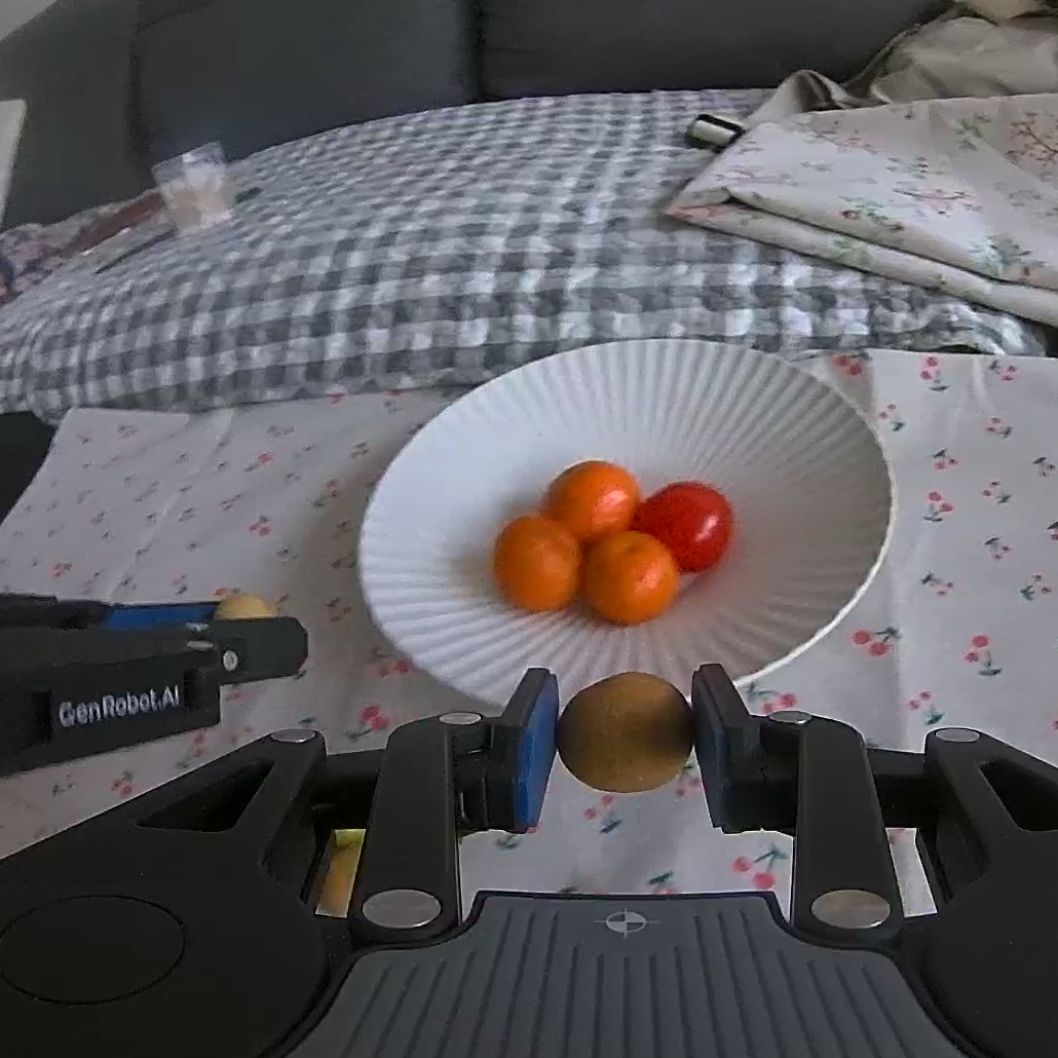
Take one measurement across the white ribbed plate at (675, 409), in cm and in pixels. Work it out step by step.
Real size: about 21.1 cm
Edges: (362, 537), (892, 497)
Size in the image = sqrt((892 - 362)^2 + (537 - 497)^2) = 532 px
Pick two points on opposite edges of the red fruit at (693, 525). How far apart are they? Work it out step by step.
Real size: about 3.6 cm
Edges: (656, 492), (724, 552)
Size in the image = sqrt((724 - 656)^2 + (552 - 492)^2) = 91 px
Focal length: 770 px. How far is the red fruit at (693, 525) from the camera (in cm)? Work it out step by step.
Distance = focal length * real size / size in the image = 770 * 3.6 / 91 = 30.5 cm
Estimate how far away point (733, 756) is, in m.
0.099
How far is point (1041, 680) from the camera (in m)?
0.248
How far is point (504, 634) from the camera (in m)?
0.279
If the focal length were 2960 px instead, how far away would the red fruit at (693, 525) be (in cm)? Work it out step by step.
Distance = focal length * real size / size in the image = 2960 * 3.6 / 91 = 117.1 cm
